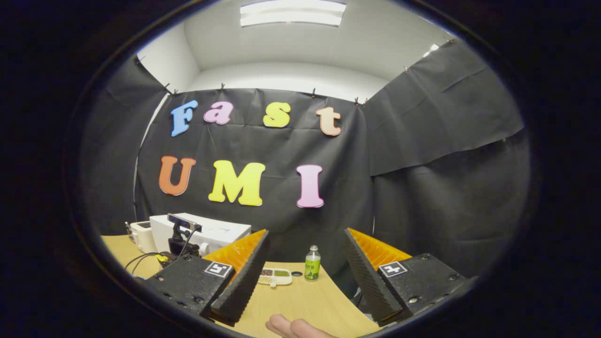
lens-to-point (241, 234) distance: 52.8 centimetres
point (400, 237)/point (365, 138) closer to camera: point (400, 237)
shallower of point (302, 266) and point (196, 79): point (302, 266)
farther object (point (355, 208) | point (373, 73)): point (373, 73)
